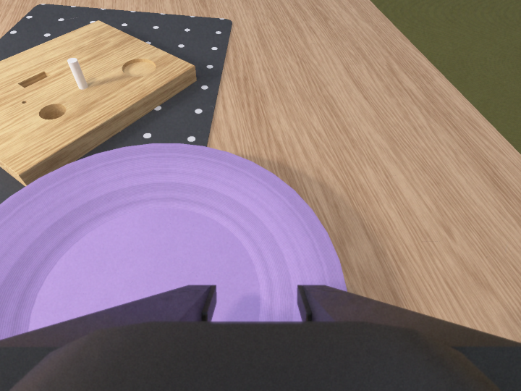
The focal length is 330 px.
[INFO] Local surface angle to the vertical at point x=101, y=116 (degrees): 90°
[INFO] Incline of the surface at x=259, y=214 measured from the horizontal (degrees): 23°
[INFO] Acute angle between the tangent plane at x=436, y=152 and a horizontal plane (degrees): 0°
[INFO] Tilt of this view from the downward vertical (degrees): 38°
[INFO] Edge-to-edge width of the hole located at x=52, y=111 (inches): 1 in
